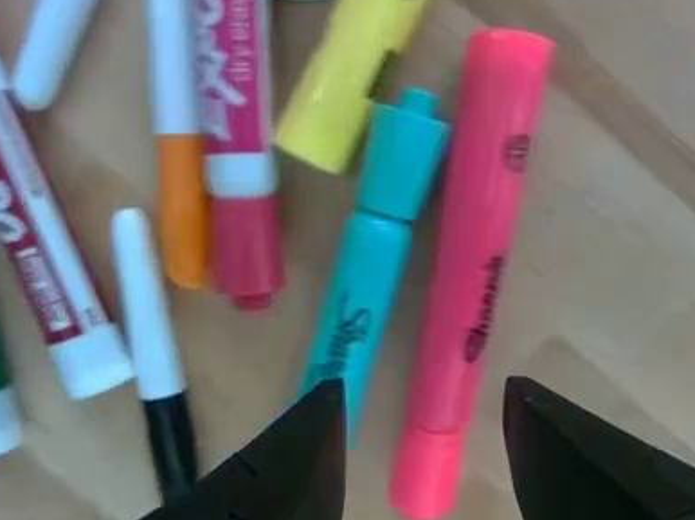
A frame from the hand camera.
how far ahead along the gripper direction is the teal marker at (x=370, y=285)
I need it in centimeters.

4.0 centimeters

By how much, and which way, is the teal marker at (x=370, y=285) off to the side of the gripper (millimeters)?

left 13 millimeters

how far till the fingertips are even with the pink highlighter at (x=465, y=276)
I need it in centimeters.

3.4 centimeters

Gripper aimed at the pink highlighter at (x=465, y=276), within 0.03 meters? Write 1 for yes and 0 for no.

1

